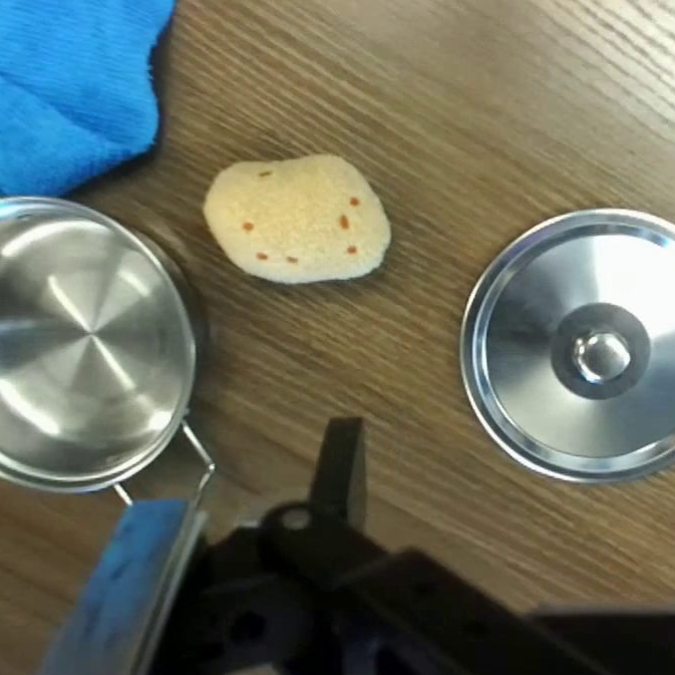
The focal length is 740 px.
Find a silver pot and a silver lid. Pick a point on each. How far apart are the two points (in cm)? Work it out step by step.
Silver pot: pixel (43, 372), depth ≈ 26.7 cm
Silver lid: pixel (539, 401), depth ≈ 27.1 cm
Offset across the image ≈ 18.0 cm
Depth offset = 27.1 - 26.7 = 0.4 cm
Total distance = √(offset across the image² + depth offset²) = √(18.0² + 0.4²) = 18.0 cm
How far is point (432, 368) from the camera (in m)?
0.270
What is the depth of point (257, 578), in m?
0.111
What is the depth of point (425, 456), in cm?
27.7
